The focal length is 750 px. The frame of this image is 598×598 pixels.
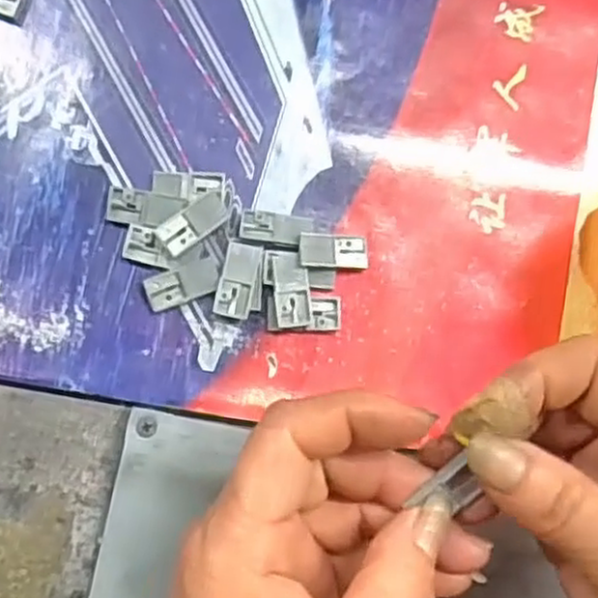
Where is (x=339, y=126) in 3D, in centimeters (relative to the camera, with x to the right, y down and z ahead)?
(1.6, -7.0, 30.2)

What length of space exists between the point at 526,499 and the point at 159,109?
0.20 metres

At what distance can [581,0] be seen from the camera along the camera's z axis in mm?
318

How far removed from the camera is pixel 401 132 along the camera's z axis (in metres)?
0.30

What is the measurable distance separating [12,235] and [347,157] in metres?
0.13

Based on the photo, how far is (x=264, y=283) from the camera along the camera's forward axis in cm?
28.9

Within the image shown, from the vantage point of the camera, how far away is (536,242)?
30.4 centimetres

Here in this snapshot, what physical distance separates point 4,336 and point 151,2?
0.469 feet

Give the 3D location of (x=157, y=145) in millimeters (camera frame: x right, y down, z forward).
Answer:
(-55, -60, 295)

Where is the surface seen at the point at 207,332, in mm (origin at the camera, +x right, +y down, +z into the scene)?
(-35, 13, 289)

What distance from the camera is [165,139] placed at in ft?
0.97

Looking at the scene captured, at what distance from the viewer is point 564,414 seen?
0.23 meters

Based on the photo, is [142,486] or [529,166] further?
[529,166]

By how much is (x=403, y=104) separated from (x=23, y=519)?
0.22 m

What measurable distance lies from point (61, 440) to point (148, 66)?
149 mm

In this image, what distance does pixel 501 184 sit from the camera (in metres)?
0.31

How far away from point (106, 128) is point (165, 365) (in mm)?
95

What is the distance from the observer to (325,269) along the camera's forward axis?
0.957 feet

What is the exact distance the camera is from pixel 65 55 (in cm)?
29.5
